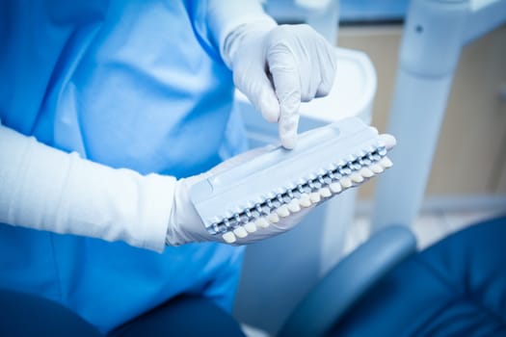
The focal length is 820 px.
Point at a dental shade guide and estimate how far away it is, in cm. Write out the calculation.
Location: (290, 177)
Endpoints: (201, 216), (392, 137)
Apparent size = √((392 − 201)² + (216 − 137)²) = 207 px
True size ≈ 19.4 cm
Depth = focal length × true size / apparent size = 820 × 19.4 / 207 = 76.9 cm
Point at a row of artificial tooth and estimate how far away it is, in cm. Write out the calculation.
Location: (306, 199)
Endpoints: (224, 238), (389, 161)
Apparent size = √((389 − 224)² + (238 − 161)²) = 182 px
True size ≈ 17.1 cm
Depth = focal length × true size / apparent size = 820 × 17.1 / 182 = 77.0 cm
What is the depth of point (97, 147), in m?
0.861
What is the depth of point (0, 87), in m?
0.794
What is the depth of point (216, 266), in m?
0.992
